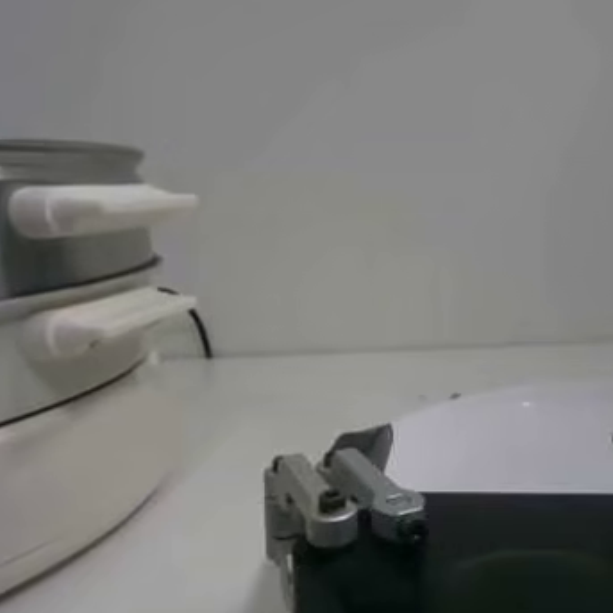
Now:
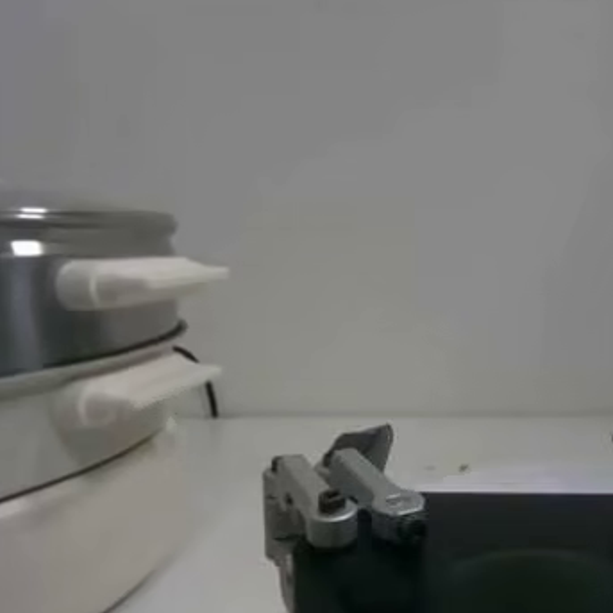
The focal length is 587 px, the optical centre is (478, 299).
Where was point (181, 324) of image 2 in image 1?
[156, 256]
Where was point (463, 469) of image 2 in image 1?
[455, 397]
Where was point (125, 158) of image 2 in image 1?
[95, 96]
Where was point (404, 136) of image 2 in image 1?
[383, 61]
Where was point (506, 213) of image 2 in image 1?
[492, 139]
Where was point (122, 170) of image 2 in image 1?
[93, 109]
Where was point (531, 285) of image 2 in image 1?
[520, 213]
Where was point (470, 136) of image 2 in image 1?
[452, 59]
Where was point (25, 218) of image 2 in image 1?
out of view
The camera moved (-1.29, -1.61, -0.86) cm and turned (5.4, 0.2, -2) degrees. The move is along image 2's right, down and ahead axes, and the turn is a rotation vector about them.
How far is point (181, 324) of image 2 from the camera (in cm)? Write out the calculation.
Same point in image 1: (156, 256)
Lens distortion: small
With the camera's turn undone = (156, 256) rotated by (-5.4, -0.2, 2) degrees = (155, 300)
Disparity in x = 155 - 181 = -26 px
Pixels from centre = 155 - 478 = -323 px
Depth = (focal length * move right - pixels from centre * move ahead) / disparity = (587 * (-1.29) - (-323) * (-0.86)) / (-26) = (-757.23 - 277.78) / (-26) = -1035.01 / (-26) = 39.8 cm
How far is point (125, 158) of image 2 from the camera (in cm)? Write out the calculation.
Same point in image 1: (95, 96)
Lens distortion: small
With the camera's turn undone = (95, 96) rotated by (-5.4, -0.2, 2) degrees = (109, 143)
Disparity in x = 109 - 125 = -16 px
Pixels from centre = 109 - 478 = -369 px
Depth = (focal length * move right - pixels from centre * move ahead) / disparity = (587 * (-1.29) - (-369) * (-0.86)) / (-16) = (-757.23 - 317.34) / (-16) = -1074.57 / (-16) = 67.2 cm
